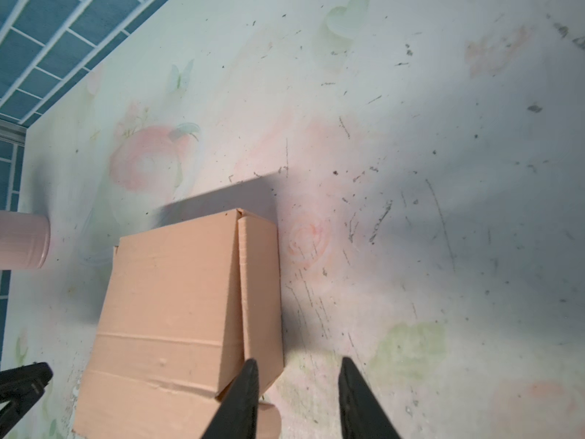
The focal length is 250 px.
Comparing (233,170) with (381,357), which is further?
(233,170)

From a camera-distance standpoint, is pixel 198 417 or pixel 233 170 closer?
pixel 198 417

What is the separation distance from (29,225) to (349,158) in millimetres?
531

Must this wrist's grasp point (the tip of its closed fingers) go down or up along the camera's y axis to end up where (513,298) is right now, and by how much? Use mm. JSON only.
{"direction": "up", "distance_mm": 17}

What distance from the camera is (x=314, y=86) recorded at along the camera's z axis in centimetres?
19.8

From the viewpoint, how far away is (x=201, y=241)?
17.2 cm

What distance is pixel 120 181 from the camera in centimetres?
33.1

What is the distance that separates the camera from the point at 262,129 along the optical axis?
21.9 cm

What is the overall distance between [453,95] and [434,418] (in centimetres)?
17.1

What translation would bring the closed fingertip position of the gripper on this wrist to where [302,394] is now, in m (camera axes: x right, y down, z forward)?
(0.007, 0.059, 0.075)

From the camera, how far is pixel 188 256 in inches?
6.87

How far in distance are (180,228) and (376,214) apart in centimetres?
14.3

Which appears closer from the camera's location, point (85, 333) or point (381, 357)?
point (381, 357)

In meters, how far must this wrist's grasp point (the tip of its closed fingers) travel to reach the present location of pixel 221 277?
0.08

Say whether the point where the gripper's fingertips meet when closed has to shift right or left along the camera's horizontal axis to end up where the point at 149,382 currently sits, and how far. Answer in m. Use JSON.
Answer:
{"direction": "left", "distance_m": 0.091}

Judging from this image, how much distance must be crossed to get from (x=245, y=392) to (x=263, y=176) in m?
0.16

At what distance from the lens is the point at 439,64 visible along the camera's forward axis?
15.5 centimetres

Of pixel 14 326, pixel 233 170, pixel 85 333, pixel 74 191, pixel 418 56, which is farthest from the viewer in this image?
pixel 14 326

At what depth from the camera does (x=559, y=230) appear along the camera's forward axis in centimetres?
11.7

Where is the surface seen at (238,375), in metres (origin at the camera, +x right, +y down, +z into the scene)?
(-0.018, 0.050, 0.083)

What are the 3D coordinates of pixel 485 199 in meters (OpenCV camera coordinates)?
(0.104, -0.010, 0.133)

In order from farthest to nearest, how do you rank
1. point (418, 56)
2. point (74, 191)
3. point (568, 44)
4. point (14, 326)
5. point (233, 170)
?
point (14, 326), point (74, 191), point (233, 170), point (418, 56), point (568, 44)

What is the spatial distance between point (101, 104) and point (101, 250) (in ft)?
0.70

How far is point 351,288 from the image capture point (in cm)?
16.1

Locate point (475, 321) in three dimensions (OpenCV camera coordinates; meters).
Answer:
(0.096, 0.050, 0.127)

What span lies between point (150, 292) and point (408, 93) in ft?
0.73

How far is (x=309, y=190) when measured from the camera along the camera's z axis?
187 mm
